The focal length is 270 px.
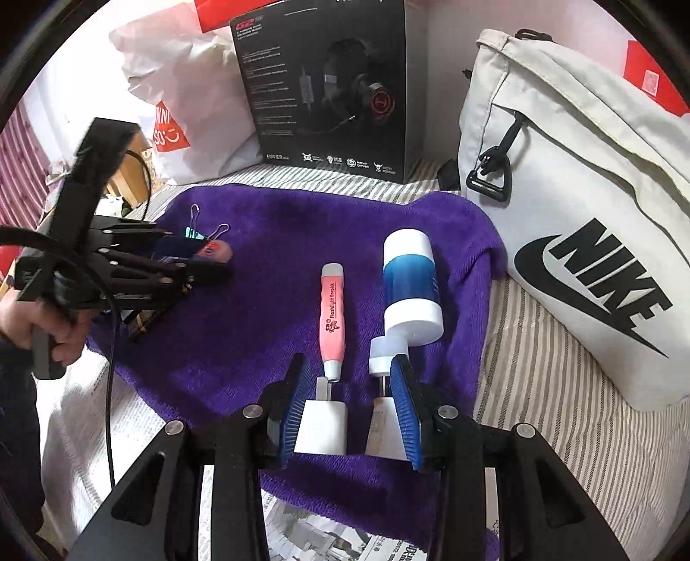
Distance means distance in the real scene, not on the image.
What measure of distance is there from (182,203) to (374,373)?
28.9 centimetres

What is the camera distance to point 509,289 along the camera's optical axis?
19.2 centimetres

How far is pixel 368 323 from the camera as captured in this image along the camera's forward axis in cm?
17.9

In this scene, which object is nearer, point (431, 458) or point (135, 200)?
point (431, 458)

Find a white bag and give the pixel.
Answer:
(574, 181)

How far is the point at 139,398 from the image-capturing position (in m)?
0.158

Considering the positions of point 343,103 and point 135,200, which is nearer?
point 343,103

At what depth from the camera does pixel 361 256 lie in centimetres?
21.2

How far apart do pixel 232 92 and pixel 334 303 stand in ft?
1.029

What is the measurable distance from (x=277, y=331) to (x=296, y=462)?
3.59 inches

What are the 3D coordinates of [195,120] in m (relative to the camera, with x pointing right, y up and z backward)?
(-0.198, 0.220, -0.241)

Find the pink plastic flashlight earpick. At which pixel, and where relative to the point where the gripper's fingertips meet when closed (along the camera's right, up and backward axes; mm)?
[331,319], offset (-13, 20, -41)

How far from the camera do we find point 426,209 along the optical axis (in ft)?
0.646

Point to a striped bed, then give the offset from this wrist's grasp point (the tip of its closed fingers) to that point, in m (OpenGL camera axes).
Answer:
[538,358], offset (0.136, -0.011, -0.025)

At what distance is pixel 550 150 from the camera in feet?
0.371

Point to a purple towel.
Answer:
[267,310]

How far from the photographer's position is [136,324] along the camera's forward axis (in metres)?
0.183

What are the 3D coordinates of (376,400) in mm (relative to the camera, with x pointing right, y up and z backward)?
(13, -55, -129)

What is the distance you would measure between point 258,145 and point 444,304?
33.7cm

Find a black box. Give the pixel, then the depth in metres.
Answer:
(327, 86), 0.217 metres

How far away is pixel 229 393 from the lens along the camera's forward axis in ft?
0.512

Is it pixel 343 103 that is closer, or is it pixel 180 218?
pixel 343 103
